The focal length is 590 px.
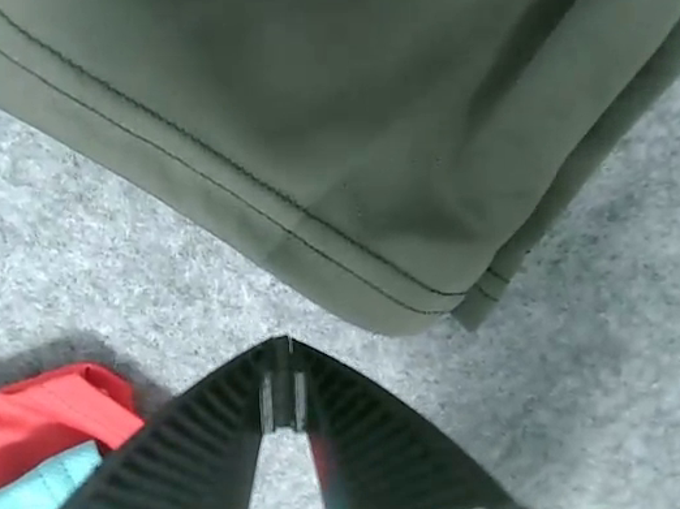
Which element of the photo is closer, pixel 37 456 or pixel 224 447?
pixel 224 447

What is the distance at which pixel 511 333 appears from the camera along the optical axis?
193 millimetres

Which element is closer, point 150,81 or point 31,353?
point 150,81

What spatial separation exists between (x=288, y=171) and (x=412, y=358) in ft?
0.250

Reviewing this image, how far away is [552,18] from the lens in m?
0.148

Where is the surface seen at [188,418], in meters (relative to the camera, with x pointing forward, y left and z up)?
(0.100, 0.026, -0.028)

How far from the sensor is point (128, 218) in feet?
0.552

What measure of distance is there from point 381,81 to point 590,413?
0.451 feet

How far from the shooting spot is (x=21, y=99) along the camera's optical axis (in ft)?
0.478

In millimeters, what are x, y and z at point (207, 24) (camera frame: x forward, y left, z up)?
(143, 32, 56)

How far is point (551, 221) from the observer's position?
17.5cm

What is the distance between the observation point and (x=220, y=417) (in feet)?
0.334

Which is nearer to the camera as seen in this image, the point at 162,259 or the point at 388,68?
the point at 388,68

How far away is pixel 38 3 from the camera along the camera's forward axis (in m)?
0.137

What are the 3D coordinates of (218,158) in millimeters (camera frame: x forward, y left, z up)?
(159, 33, 26)

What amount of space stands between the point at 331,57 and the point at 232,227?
5.4cm

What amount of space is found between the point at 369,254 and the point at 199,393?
69 mm

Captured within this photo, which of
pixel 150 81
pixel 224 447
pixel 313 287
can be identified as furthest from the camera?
pixel 313 287

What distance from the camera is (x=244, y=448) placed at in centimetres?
10.1

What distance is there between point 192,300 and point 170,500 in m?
0.102

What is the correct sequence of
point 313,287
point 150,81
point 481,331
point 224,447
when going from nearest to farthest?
point 224,447 → point 150,81 → point 313,287 → point 481,331

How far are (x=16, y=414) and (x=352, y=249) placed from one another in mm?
116

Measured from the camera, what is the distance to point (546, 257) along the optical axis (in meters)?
0.182
